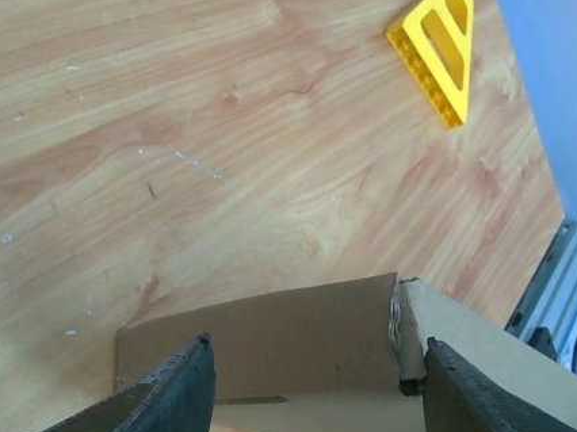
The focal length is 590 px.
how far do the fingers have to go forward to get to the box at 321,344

0.016 meters

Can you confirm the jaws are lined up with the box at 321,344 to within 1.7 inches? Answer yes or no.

yes

